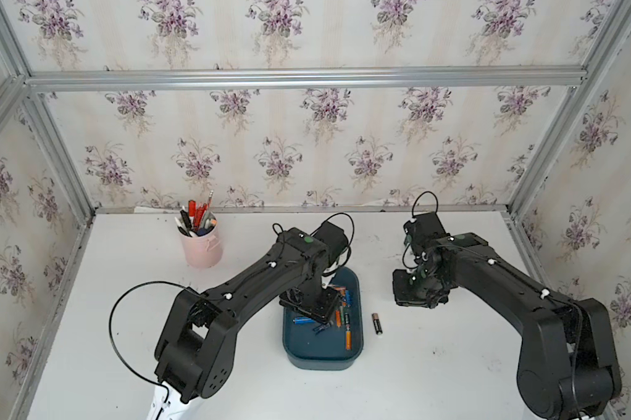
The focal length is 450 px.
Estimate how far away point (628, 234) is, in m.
0.908
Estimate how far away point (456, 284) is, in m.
0.679
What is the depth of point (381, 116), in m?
1.079
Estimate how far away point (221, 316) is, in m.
0.574
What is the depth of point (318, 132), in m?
1.103
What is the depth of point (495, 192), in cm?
125.4
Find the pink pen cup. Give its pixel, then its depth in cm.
(207, 249), 103.9 cm
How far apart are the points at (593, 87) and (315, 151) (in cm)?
61.6
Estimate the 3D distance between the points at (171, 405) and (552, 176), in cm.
105.8
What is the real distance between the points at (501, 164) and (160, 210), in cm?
92.0
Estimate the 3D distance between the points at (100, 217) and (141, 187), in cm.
15.0
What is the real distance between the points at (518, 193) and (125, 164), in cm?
105.0
